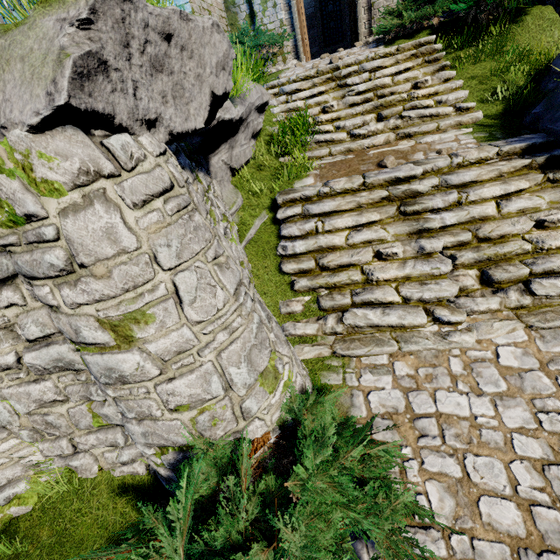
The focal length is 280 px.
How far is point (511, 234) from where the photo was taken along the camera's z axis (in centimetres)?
424

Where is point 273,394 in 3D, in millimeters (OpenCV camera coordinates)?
(-68, 1184, 2904)

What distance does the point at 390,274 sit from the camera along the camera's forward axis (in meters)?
4.25

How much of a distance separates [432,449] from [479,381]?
106cm

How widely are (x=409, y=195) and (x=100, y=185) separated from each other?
179 inches

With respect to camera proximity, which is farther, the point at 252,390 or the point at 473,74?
the point at 473,74

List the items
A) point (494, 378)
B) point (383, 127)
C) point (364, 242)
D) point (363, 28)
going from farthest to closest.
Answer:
1. point (363, 28)
2. point (383, 127)
3. point (364, 242)
4. point (494, 378)

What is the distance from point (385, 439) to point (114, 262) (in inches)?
128

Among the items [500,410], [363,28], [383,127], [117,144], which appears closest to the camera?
[117,144]

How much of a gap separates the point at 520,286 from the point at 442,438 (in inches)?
95.2

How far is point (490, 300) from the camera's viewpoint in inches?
152

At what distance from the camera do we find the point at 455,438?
3.01m

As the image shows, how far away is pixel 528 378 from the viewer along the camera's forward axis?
10.8 feet

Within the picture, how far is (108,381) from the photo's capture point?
2.40m

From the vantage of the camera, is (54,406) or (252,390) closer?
(252,390)

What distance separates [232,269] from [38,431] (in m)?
2.78

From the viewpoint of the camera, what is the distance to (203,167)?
480 cm

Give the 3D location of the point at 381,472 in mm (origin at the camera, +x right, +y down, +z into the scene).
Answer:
(960, 1825, 2660)

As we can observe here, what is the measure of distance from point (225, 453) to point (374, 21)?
12.7m

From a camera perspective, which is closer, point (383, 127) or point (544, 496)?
point (544, 496)

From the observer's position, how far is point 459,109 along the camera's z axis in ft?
19.9

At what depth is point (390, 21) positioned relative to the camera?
306 inches

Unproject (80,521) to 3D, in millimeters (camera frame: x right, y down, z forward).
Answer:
(-2183, 2641, 3057)
